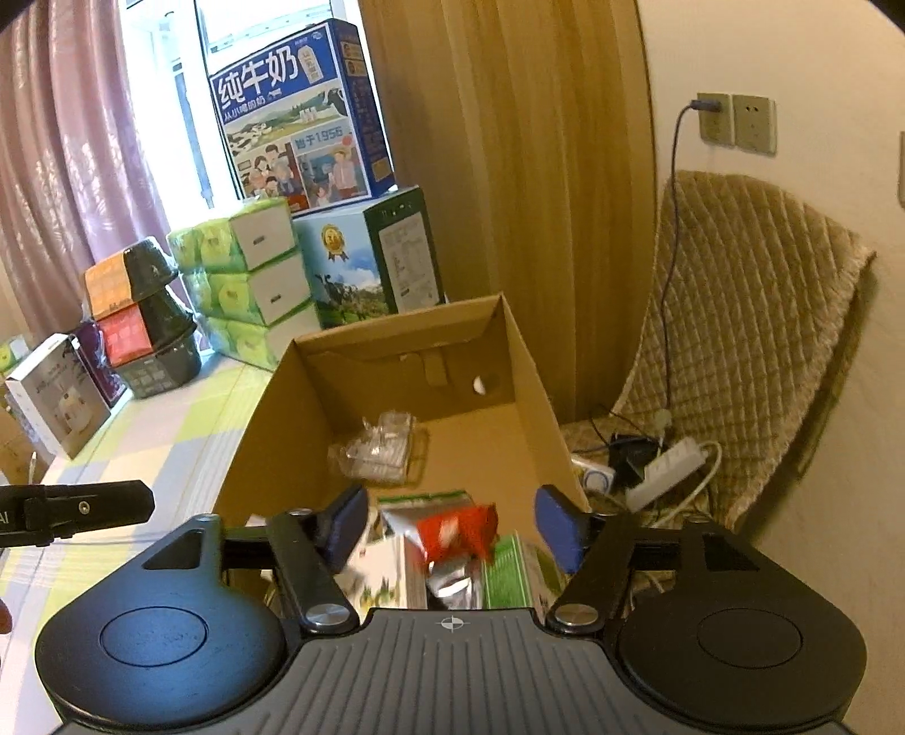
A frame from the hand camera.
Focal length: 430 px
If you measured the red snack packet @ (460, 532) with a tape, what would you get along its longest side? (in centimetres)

4.9cm

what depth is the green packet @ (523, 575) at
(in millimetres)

234mm

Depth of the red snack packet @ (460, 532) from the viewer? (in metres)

0.261m

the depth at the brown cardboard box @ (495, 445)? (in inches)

16.5in

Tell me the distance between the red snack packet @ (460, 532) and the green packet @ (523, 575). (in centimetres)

5.0cm

